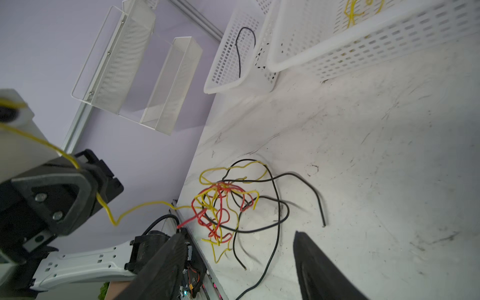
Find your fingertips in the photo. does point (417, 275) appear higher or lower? Lower
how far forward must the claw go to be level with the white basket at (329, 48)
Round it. 15 cm
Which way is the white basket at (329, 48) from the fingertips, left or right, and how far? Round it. Right by 11 cm
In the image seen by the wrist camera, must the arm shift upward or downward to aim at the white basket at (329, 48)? Up
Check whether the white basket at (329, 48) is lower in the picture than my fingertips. No
